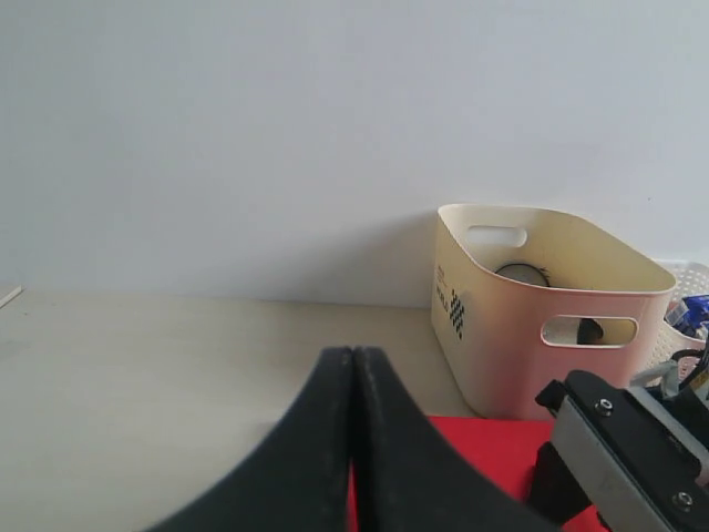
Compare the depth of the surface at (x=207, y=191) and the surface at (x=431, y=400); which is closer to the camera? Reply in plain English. The surface at (x=431, y=400) sits closer.
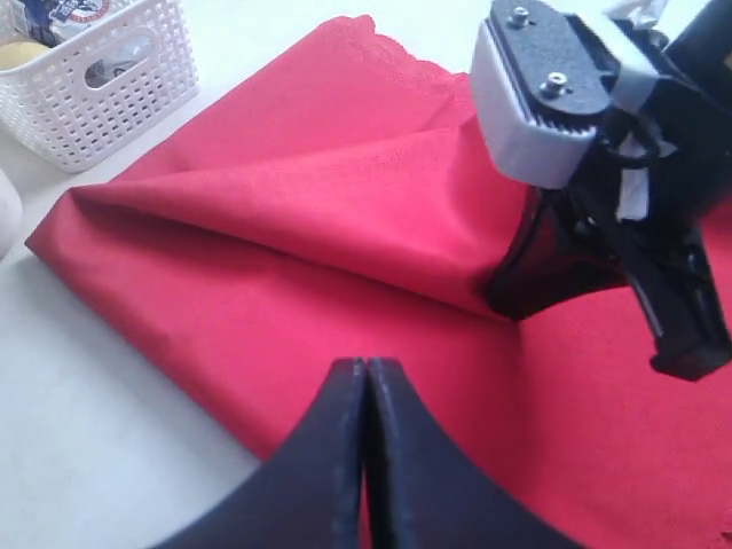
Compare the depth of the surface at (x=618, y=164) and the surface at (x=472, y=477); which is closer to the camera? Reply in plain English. The surface at (x=472, y=477) sits closer.
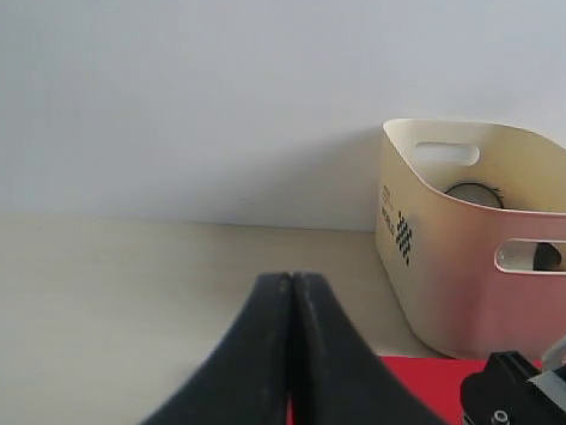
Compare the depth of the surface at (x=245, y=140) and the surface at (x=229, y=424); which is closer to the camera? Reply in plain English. The surface at (x=229, y=424) sits closer.
